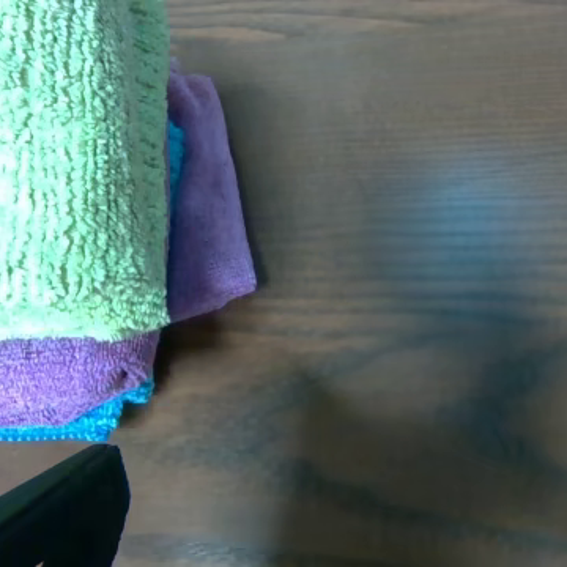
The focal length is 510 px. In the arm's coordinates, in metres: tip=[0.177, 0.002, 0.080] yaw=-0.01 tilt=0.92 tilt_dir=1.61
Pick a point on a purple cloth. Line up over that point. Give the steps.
Purple cloth: at (208, 259)
Going straight down, the gripper lands at: (365, 500)
Offset right in the picture ≈ -0.059 m
Offset up in the picture ≈ 0.083 m
Picture right, in the arm's axes = (cos(yaw), sin(yaw)) = (cos(-0.01), sin(-0.01)) = (1.000, -0.010)
Picture up, in the arm's axes = (-sin(yaw), cos(yaw)) = (0.010, 1.000)
Move = offset right × picture right + offset up × picture up = -0.059 × (1.000, -0.010) + 0.083 × (0.010, 1.000) = (-0.058, 0.084) m
New position = tip + move = (0.177, 0.002) + (-0.058, 0.084) = (0.119, 0.086) m
Length of the move = √((-0.058)² + 0.084²) = 0.102 m
Lined up already (within 0.02 m)? 0.102 ≥ 0.02, so no
